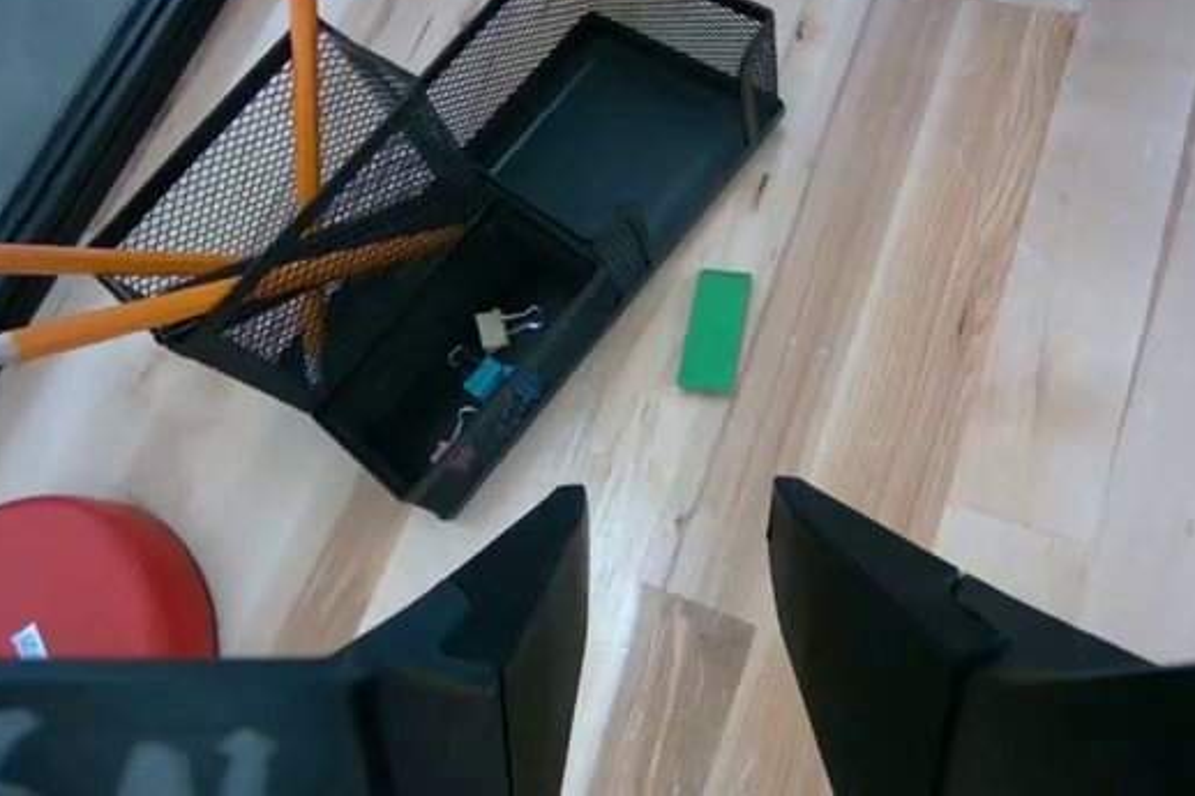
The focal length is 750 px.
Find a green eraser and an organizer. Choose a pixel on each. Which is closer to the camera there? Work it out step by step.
Green eraser: at (720, 289), depth ≈ 27.6 cm
Organizer: at (527, 169), depth ≈ 31.7 cm
Compare the depths: 27.6 < 31.7
Closer: green eraser
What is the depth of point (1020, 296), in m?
0.257
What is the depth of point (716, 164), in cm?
29.7
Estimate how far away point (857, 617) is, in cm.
7.5
